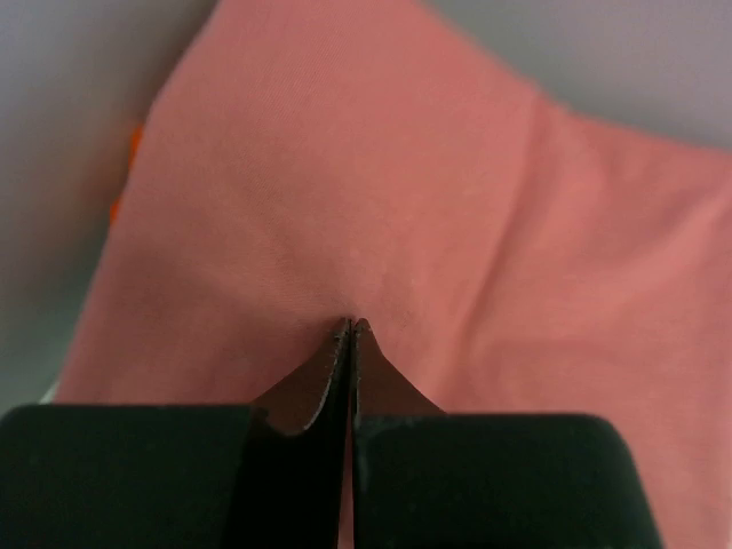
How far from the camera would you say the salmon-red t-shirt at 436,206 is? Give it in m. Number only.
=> 0.19
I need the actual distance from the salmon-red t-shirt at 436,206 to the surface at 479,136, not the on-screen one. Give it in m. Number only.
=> 0.04
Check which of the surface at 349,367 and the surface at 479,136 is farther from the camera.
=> surface at 479,136
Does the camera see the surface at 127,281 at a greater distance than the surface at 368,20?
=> No.
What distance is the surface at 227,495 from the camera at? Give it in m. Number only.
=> 0.03
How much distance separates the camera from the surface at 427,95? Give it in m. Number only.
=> 0.19
